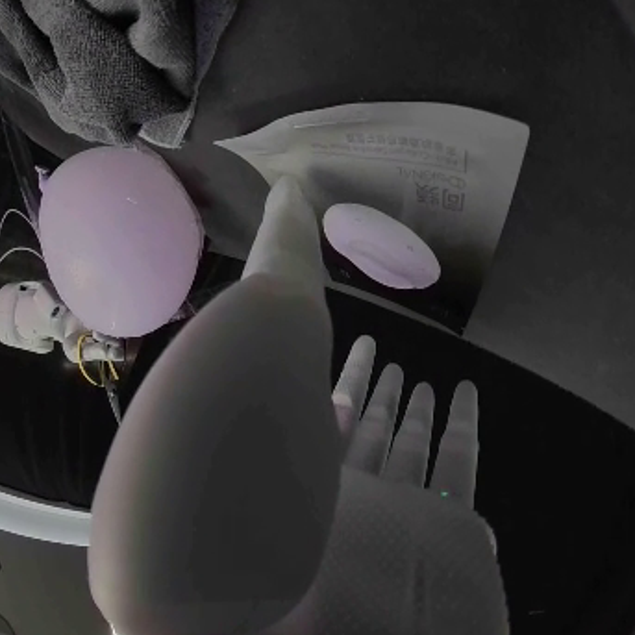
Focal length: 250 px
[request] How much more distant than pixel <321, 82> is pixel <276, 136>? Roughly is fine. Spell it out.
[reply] Four centimetres
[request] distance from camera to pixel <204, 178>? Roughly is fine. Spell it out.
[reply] Twenty-three centimetres
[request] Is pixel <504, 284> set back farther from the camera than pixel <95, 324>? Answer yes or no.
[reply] No
